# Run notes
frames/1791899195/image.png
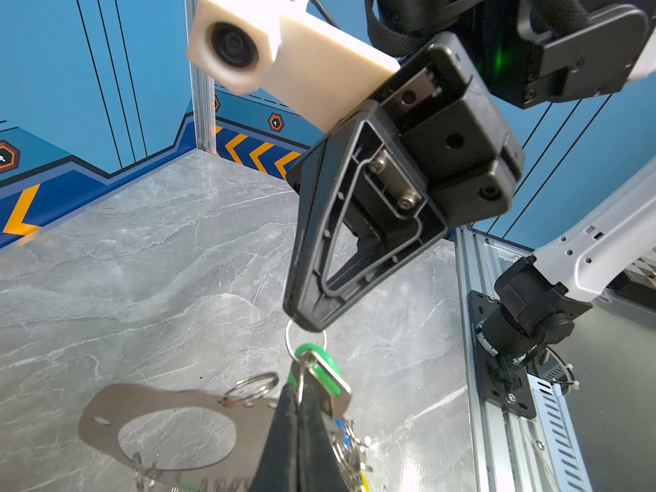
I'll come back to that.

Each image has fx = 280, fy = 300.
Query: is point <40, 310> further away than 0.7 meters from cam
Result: no
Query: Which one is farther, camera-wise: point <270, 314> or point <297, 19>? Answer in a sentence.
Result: That would be point <270, 314>.
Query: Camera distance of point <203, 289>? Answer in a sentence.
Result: Point <203, 289> sits about 0.417 meters away.
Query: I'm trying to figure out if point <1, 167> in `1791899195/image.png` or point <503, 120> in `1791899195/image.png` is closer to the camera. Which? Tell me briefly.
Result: point <503, 120> in `1791899195/image.png`
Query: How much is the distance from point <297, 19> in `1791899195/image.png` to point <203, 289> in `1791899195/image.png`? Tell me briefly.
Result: Looks like 0.389 meters.
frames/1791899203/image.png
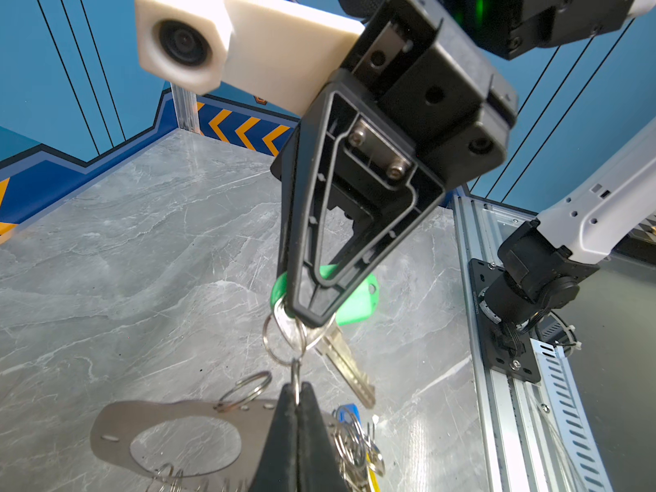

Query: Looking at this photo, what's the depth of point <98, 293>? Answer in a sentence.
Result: Its depth is about 0.346 meters.
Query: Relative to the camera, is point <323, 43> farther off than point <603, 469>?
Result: no
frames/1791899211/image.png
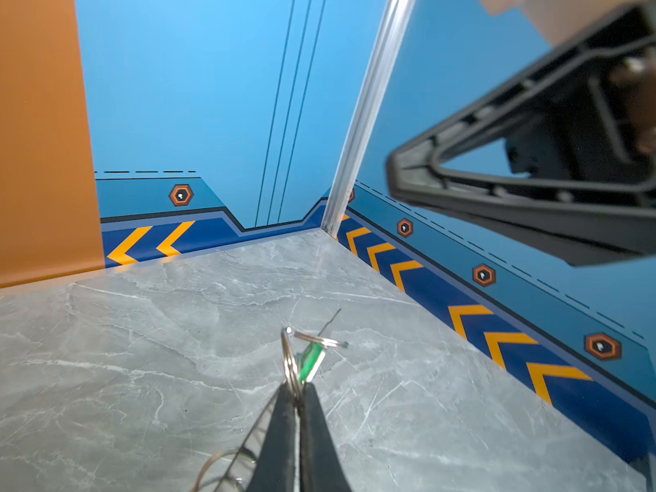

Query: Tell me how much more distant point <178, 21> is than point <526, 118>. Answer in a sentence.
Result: Point <178, 21> is 0.266 meters farther back.
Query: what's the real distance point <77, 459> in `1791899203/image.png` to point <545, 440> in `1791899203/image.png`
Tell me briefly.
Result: Around 0.502 meters, point to point.
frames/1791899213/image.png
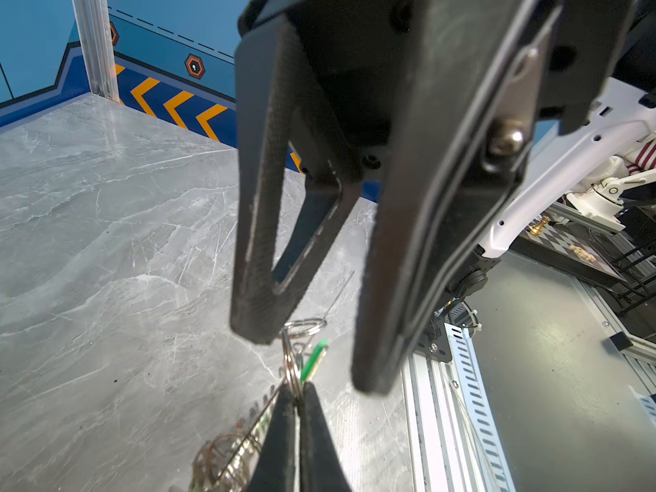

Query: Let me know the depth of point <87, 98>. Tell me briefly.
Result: About 0.531 meters.
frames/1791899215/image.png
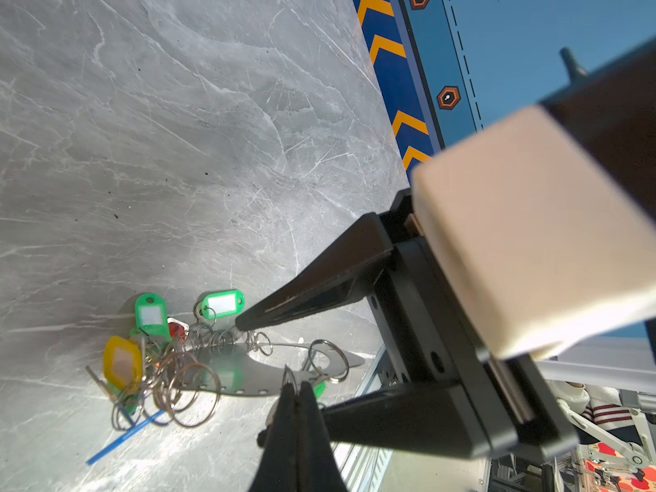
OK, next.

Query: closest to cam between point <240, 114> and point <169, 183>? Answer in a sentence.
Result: Point <169, 183> is closer.
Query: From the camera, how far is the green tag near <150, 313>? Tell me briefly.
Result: 0.204 meters, roughly.
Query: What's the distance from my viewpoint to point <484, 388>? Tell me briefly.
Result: Around 0.099 meters.
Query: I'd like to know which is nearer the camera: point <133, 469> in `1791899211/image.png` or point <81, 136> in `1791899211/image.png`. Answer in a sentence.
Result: The nearer one is point <133, 469> in `1791899211/image.png`.
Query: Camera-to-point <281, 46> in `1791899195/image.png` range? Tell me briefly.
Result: Approximately 0.116 meters.
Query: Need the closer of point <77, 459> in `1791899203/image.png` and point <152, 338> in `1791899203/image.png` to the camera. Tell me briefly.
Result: Point <77, 459> in `1791899203/image.png`.
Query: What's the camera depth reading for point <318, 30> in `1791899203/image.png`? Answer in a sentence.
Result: It's about 0.107 meters away.
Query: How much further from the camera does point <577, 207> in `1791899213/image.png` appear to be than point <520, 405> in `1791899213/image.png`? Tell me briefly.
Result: 0.668 meters behind.
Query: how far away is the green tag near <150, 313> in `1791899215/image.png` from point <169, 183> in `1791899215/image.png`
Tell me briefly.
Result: About 0.107 meters.
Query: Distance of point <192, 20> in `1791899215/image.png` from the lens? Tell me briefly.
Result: About 0.272 meters from the camera.
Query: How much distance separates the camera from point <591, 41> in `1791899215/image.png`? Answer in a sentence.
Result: I'd estimate 0.502 meters.
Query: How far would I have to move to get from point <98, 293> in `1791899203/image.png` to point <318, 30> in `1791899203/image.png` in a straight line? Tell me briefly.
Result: Around 0.417 meters.
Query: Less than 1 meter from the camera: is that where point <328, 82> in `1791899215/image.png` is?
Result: yes
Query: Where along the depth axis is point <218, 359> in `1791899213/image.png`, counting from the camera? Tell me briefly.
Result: Around 0.311 meters.
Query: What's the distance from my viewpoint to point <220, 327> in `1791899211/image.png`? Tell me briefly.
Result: Somewhere near 0.424 meters.
